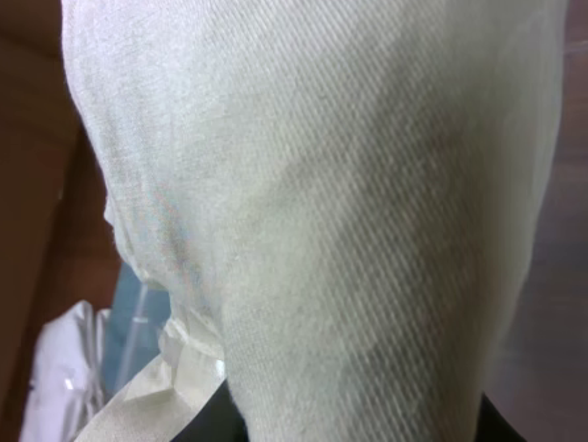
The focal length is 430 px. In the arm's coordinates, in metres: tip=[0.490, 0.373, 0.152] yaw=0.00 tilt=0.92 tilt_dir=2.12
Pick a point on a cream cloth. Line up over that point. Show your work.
Cream cloth: pixel (319, 103)
Going straight down, the gripper lands at: (531, 351)
Offset right in the image ≈ 0.021 m (measured parallel to the ground, though from here the point appears left of the landing spot)
Offset up in the image ≈ 0.039 m
Image right, in the arm's axes = (cos(yaw), sin(yaw)) = (cos(0.00), sin(0.00)) = (1.000, 0.000)
Image up, in the arm's axes = (-sin(yaw), cos(yaw)) = (0.000, 1.000)
Move = offset right × image right + offset up × image up = 0.021 × (1.000, 0.000) + 0.039 × (0.000, 1.000) = (0.021, 0.039) m
Goal = tip + move = (0.490, 0.373) + (0.021, 0.039) = (0.511, 0.412) m
Length of the move = √(0.021² + 0.039²) = 0.044 m
Lined up before moving (within 0.02 m)? 0.044 ≥ 0.02, so no
